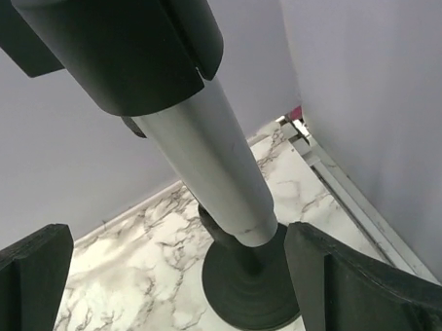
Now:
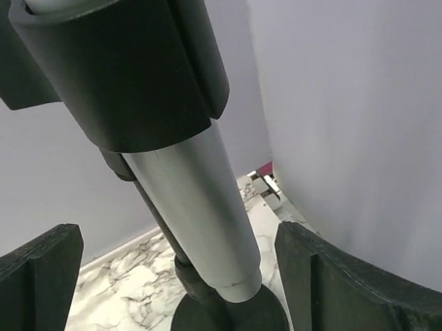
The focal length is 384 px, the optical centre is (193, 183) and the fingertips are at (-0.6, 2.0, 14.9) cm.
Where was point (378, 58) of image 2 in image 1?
out of view
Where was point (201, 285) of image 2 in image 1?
[221, 231]
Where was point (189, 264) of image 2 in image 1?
[207, 213]
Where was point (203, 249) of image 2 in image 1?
[216, 200]
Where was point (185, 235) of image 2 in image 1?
[198, 187]
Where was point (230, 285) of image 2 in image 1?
[244, 231]
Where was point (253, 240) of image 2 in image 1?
[266, 189]
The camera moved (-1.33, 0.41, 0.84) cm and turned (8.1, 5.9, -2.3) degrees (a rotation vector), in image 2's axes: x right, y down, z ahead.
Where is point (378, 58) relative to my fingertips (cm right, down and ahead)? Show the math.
Same point in image 1: out of view, so can't triangulate
Estimated depth: about 22.0 cm
Right of the camera = (x - centre x) * depth / focal length = (378 - 193) * 22.0 / 384 = 10.6 cm
Down from the camera = (y - centre y) * depth / focal length = (58 - 183) * 22.0 / 384 = -7.2 cm
Offset = (right, down, depth) - fingertips = (10.6, -7.2, 22.0) - (-0.6, 2.0, 14.9) = (11.2, -9.2, 7.1) cm
Between the fingers? no
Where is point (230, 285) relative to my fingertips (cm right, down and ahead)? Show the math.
Same point in image 1: (244, 231)
Lens distortion: small
Corrected for the turn = (244, 231) rotated by (-8.1, -5.9, 2.3) degrees = (202, 288)
Disparity in x = 202 - 230 = -28 px
Pixels from centre = 202 - 193 = 9 px
Depth = (focal length * move right - pixels from centre * move ahead) / disparity = (384 * (-1.33) - 9 * 0.84) / (-28) = (-510.72 - 7.56) / (-28) = -518.28 / (-28) = 18.5 cm
Right of the camera = (x - centre x) * depth / focal length = (230 - 193) * 18.5 / 384 = 1.8 cm
Down from the camera = (y - centre y) * depth / focal length = (285 - 183) * 18.5 / 384 = 4.9 cm
Offset = (right, down, depth) - fingertips = (1.8, 4.9, 18.5) - (-0.6, 2.0, 14.9) = (2.4, 2.9, 3.6) cm
Between the fingers? no
